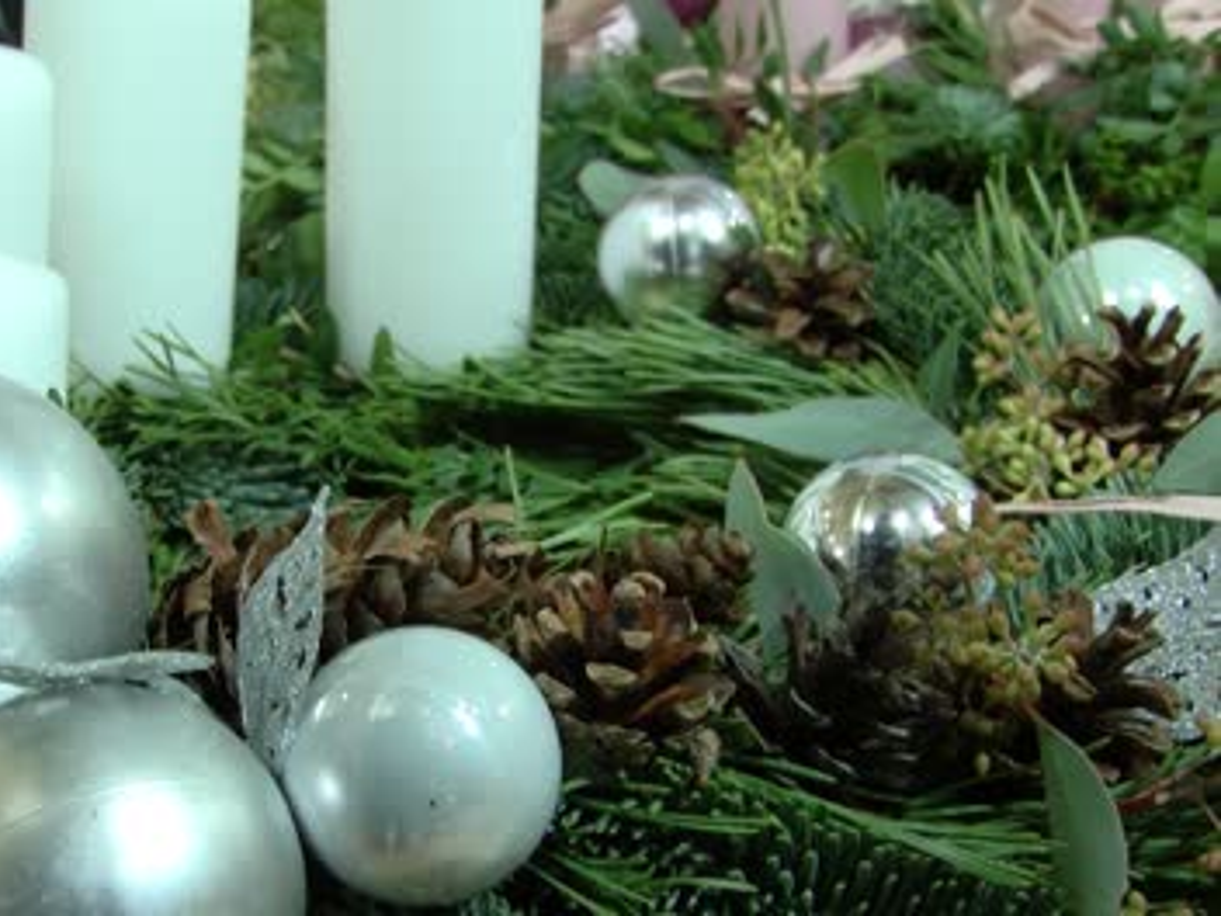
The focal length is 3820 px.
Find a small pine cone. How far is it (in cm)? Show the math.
Pixel: (355, 577)
Edge pixels: (161, 605), (539, 556)
Apparent size = sqrt((539 - 161)^2 + (605 - 556)^2) = 381 px
Actual size: about 8.3 cm
Distance from the camera = focal length * actual size / apparent size = 3820 * 8.3 / 381 = 83.2 cm
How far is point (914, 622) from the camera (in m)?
0.811
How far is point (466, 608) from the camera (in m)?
0.824
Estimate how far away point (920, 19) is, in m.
1.315
